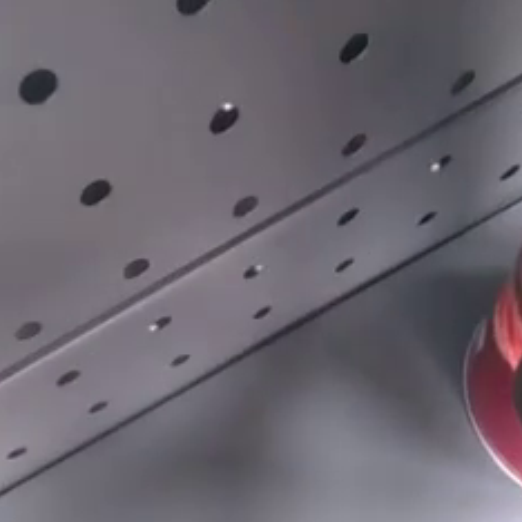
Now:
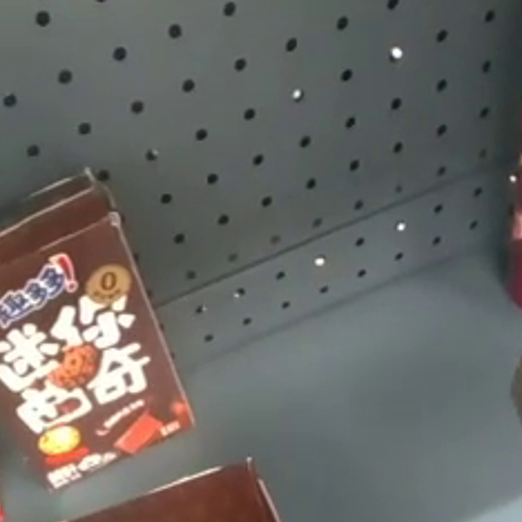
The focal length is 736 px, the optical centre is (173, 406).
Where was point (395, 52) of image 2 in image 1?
out of view
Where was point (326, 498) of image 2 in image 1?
out of view
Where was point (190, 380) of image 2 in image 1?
out of view
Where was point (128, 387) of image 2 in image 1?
out of view
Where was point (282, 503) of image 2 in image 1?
out of view
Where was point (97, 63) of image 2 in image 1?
out of view
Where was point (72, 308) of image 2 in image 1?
out of view
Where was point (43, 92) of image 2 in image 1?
out of view
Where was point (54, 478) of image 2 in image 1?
out of view
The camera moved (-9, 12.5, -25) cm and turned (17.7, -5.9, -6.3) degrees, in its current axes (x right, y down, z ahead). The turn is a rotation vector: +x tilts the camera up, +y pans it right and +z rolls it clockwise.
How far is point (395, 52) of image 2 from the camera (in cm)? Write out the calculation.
In image 1: out of view, so can't triangulate
Depth ≈ 34.6 cm
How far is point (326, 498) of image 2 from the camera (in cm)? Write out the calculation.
In image 1: out of view, so can't triangulate
Depth ≈ 37.1 cm
